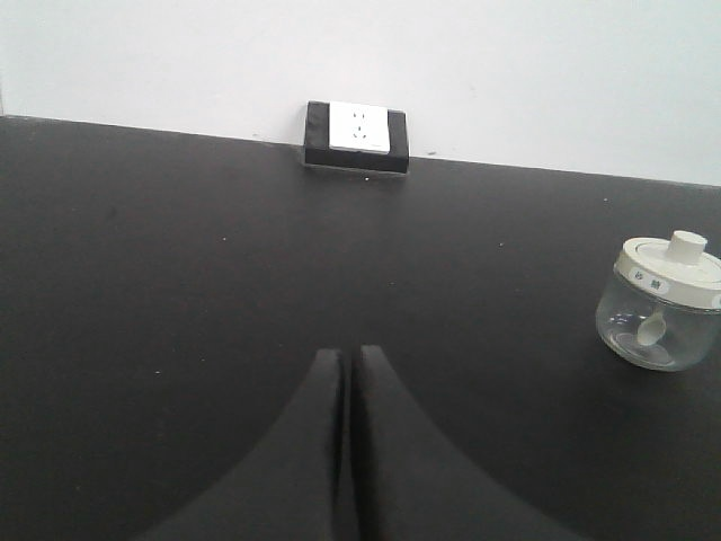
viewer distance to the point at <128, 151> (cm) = 70.8
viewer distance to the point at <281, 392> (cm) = 34.2
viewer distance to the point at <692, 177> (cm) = 96.2
